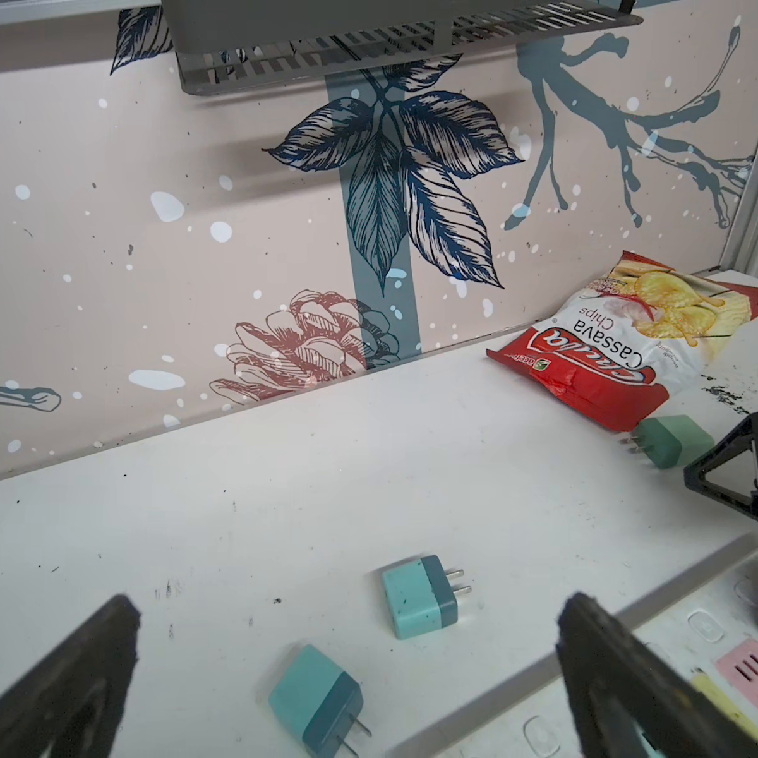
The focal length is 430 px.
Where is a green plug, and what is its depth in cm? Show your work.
Position in the image: (670, 438)
Endpoints: (650, 459), (692, 420)
Span in pixels = √((692 − 650)² + (459 − 420)²) = 57 px
Real span ≈ 5.4 cm
Distance from the camera = focal length × real span ÷ span in pixels = 430 × 5.4 ÷ 57 = 40.7 cm
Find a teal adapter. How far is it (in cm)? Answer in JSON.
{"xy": [421, 598], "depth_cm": 30.1}
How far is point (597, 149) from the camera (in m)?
0.584
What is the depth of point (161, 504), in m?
0.444
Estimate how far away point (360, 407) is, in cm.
52.9
